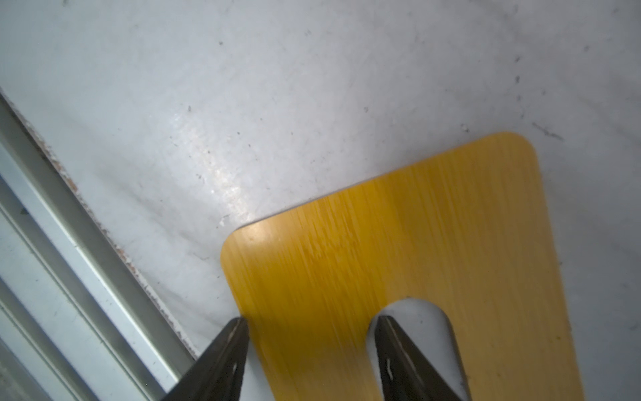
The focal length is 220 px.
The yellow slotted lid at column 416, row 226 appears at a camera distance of 0.089 m.
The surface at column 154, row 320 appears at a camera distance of 0.100 m.
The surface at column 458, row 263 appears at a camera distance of 0.090 m.
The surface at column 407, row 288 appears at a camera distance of 0.092 m.
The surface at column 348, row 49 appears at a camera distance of 0.083 m.
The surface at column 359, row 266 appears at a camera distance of 0.091 m.
